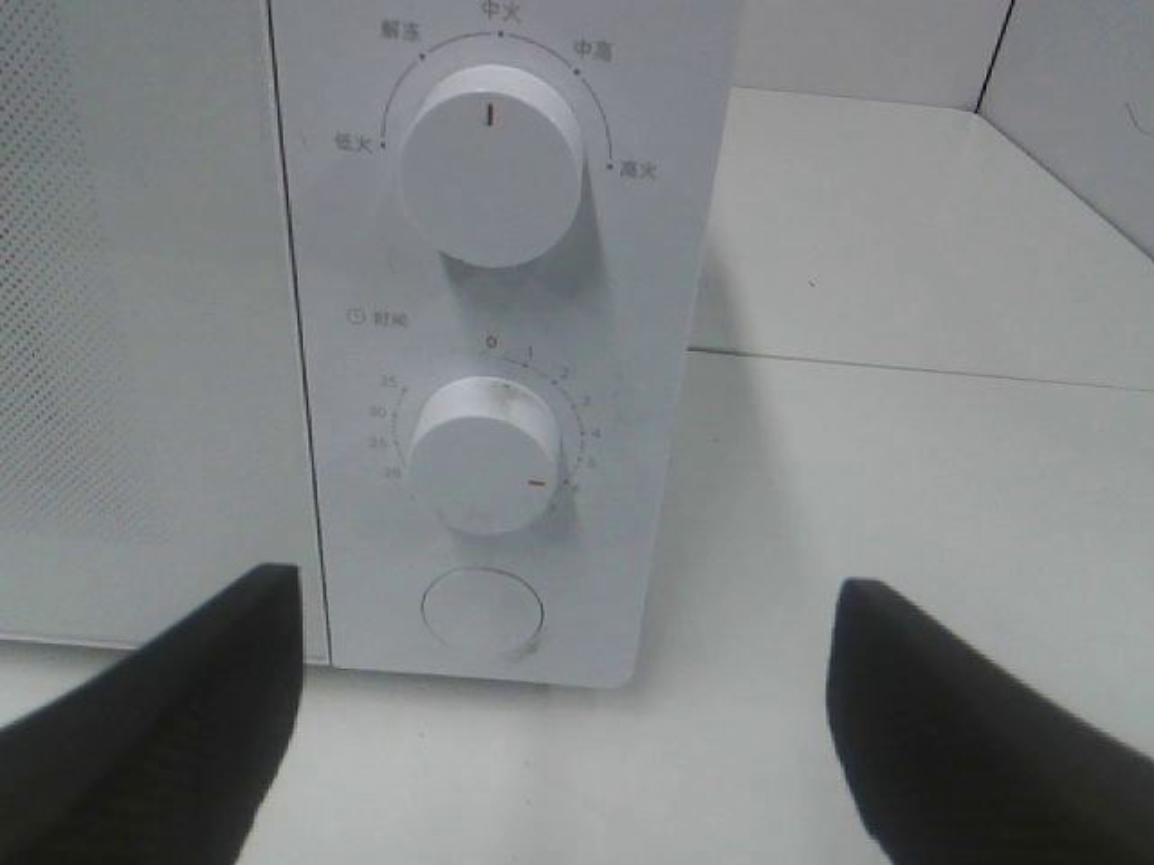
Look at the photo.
1. will need to grip the round button, how wide is it
Answer in millimetres.
35 millimeters
2. How far off is the control panel from whoever took this picture (millimetres)?
214 millimeters
